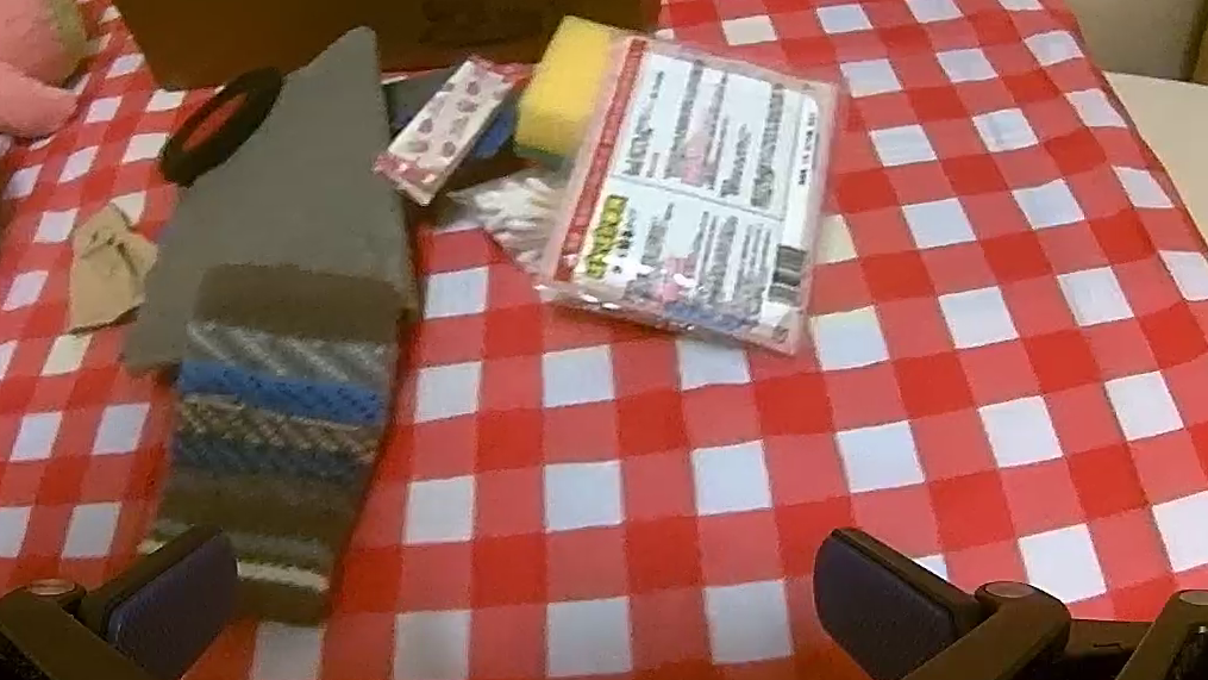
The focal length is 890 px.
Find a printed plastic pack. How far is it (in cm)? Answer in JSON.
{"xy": [701, 189], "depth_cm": 36.1}
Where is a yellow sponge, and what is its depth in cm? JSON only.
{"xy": [582, 70], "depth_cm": 39.7}
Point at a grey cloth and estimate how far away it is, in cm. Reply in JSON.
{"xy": [302, 201], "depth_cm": 41.5}
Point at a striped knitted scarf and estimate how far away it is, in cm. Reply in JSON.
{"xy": [279, 404], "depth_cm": 34.9}
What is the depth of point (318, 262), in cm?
39.2
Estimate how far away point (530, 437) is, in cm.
34.5
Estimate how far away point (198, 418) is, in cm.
35.6
